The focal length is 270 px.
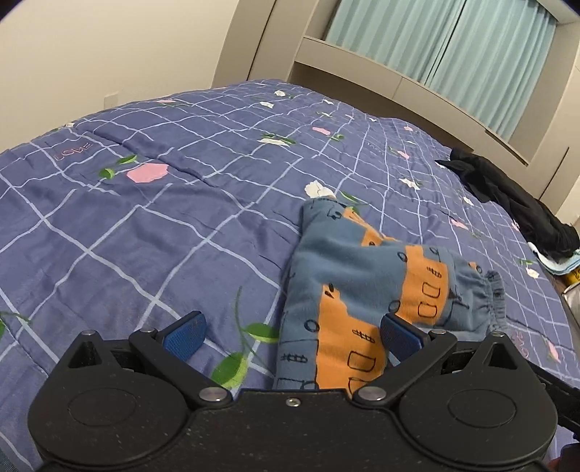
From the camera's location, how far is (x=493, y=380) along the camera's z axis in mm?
54

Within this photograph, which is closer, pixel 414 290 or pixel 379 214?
pixel 414 290

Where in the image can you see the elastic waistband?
(489,297)

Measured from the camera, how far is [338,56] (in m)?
1.41

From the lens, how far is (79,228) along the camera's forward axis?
158 millimetres

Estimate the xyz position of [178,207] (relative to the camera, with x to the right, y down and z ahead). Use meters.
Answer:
(-0.098, -0.038, 0.215)

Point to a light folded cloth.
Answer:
[558,264]

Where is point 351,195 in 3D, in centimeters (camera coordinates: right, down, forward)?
(7.7, -7.5, 35.1)

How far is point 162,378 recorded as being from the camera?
0.219 ft

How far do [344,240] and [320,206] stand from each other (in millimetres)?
51

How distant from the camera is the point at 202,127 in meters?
0.37

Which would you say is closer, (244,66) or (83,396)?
(83,396)

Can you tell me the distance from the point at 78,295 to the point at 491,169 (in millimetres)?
1196

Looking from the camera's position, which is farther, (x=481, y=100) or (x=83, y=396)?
(x=481, y=100)

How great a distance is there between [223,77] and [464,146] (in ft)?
5.87

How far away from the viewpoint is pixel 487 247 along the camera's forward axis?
386 mm

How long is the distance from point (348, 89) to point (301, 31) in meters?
0.54

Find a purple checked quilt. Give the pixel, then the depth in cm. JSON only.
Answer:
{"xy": [144, 225], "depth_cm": 18.3}

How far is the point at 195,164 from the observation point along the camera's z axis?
11.11 inches

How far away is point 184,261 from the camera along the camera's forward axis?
175 millimetres
